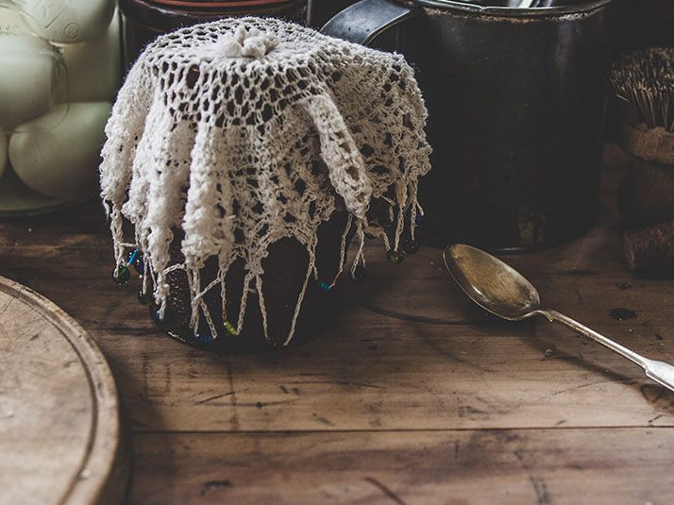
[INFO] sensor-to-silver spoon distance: 54.0 centimetres
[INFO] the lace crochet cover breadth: 11.3 centimetres
